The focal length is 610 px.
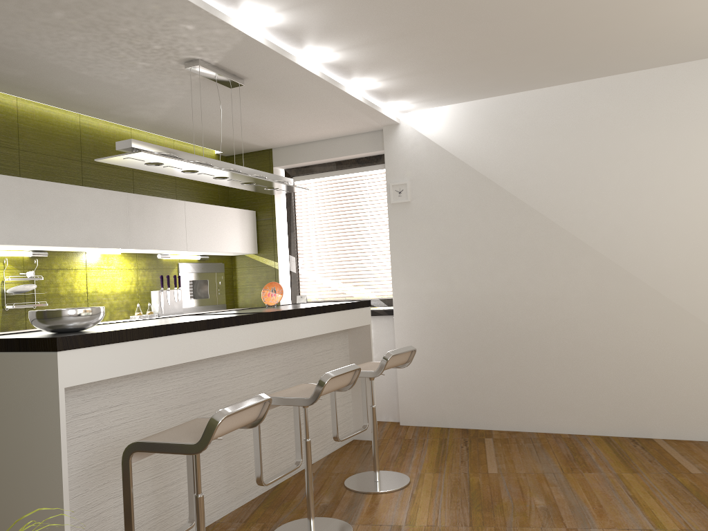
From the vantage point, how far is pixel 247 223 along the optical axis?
6.05 m

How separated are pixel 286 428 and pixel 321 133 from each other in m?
2.76

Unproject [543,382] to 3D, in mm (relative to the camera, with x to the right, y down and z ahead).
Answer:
(1512, 932, 4903)

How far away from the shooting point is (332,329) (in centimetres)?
437

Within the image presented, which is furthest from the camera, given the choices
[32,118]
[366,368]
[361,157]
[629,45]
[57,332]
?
[361,157]

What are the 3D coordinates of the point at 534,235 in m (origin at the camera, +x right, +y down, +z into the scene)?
(1.45, -0.24, 4.93)

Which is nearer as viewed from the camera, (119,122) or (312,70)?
(312,70)

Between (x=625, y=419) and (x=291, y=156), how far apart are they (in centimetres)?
376

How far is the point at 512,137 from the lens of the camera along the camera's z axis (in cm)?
501

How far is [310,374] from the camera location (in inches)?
176

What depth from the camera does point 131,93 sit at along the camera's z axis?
4221 mm

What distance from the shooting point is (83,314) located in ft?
8.77

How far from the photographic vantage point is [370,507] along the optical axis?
3491mm

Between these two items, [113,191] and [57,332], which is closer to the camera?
[57,332]

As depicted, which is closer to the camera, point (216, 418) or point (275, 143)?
point (216, 418)

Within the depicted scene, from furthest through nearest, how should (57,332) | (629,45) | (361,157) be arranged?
(361,157), (629,45), (57,332)

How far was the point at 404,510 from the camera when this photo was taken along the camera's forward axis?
3.41m

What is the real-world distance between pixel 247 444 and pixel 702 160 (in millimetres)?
3723

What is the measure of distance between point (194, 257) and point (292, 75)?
2365mm

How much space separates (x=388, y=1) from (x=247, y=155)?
3.30 m

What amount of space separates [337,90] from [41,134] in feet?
7.06

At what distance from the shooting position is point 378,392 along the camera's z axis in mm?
5638

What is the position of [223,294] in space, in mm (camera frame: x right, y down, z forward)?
(-1310, 295, 6164)
